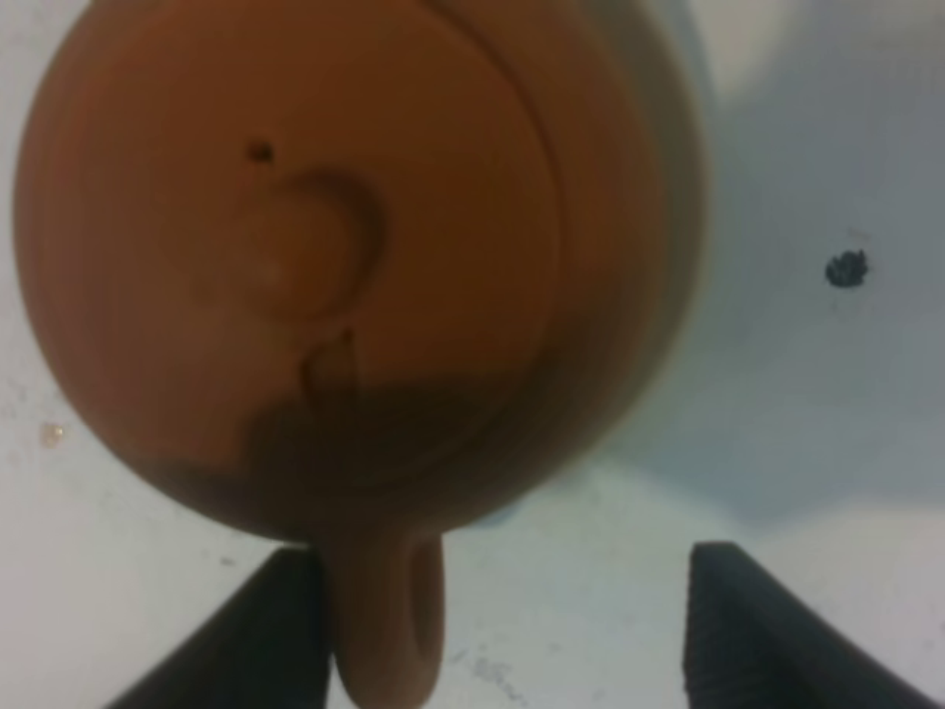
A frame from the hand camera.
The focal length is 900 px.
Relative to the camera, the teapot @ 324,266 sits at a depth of 9 cm.
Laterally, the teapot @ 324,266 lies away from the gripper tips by 2 cm to the left.
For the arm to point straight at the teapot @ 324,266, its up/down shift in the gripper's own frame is 5 cm up.
